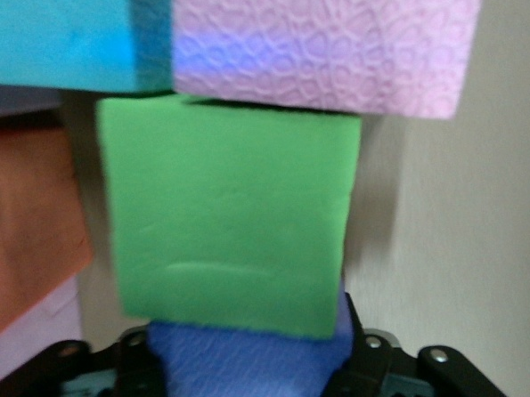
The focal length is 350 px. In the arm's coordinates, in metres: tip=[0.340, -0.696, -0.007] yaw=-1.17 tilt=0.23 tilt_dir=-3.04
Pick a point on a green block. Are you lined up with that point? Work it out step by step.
Green block: pixel (227, 210)
Where the gripper would land: (266, 317)
Offset right in the picture ≈ 0.002 m
Offset up in the picture ≈ 0.079 m
Picture right, in the arm's axes = (cos(yaw), sin(yaw)) = (cos(-1.17), sin(-1.17)) = (0.390, -0.921)
Picture up, in the arm's axes = (-sin(yaw), cos(yaw)) = (0.921, 0.390)
Move = offset right × picture right + offset up × picture up = 0.002 × (0.390, -0.921) + 0.079 × (0.921, 0.390) = (0.074, 0.029) m
Target = tip + move = (0.340, -0.696) + (0.074, 0.029) = (0.414, -0.667) m
Length of the move = √(0.074² + 0.029²) = 0.079 m
Lined up (within 0.02 m)? 0.079 ≥ 0.02, so no
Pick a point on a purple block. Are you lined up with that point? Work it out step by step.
Purple block: pixel (249, 362)
Where the gripper would land: (266, 317)
Offset right in the picture ≈ 0.005 m (as if seen from straight overhead; perspective puts the point's pixel left of the landing spot)
Offset up in the picture ≈ 0.037 m (as if seen from straight overhead; perspective puts the point's pixel below the landing spot)
Picture right, in the arm's axes = (cos(yaw), sin(yaw)) = (cos(-1.17), sin(-1.17)) = (0.390, -0.921)
Picture up, in the arm's axes = (-sin(yaw), cos(yaw)) = (0.921, 0.390)
Move = offset right × picture right + offset up × picture up = 0.005 × (0.390, -0.921) + 0.037 × (0.921, 0.390) = (0.036, 0.010) m
Target = tip + move = (0.340, -0.696) + (0.036, 0.010) = (0.376, -0.686) m
Length of the move = √(0.036² + 0.010²) = 0.037 m
Lined up (within 0.02 m)? 0.037 ≥ 0.02, so no
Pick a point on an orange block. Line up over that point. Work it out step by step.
Orange block: pixel (36, 210)
Where the gripper would land: (266, 317)
Offset right in the picture ≈ -0.080 m
Offset up in the picture ≈ 0.064 m
Picture right, in the arm's axes = (cos(yaw), sin(yaw)) = (cos(-1.17), sin(-1.17)) = (0.390, -0.921)
Picture up, in the arm's axes = (-sin(yaw), cos(yaw)) = (0.921, 0.390)
Move = offset right × picture right + offset up × picture up = -0.080 × (0.390, -0.921) + 0.064 × (0.921, 0.390) = (0.028, 0.099) m
Target = tip + move = (0.340, -0.696) + (0.028, 0.099) = (0.368, -0.597) m
Length of the move = √(0.028² + 0.099²) = 0.103 m
Lined up before the move (within 0.02 m)? 0.103 ≥ 0.02, so no
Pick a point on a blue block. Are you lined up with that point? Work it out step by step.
Blue block: pixel (62, 23)
Where the gripper would land: (266, 317)
Offset right in the picture ≈ -0.031 m
Offset up in the picture ≈ 0.121 m
Picture right, in the arm's axes = (cos(yaw), sin(yaw)) = (cos(-1.17), sin(-1.17)) = (0.390, -0.921)
Picture up, in the arm's axes = (-sin(yaw), cos(yaw)) = (0.921, 0.390)
Move = offset right × picture right + offset up × picture up = -0.031 × (0.390, -0.921) + 0.121 × (0.921, 0.390) = (0.099, 0.076) m
Target = tip + move = (0.340, -0.696) + (0.099, 0.076) = (0.439, -0.620) m
Length of the move = √(0.099² + 0.076²) = 0.125 m
Lined up (within 0.02 m)? 0.125 ≥ 0.02, so no
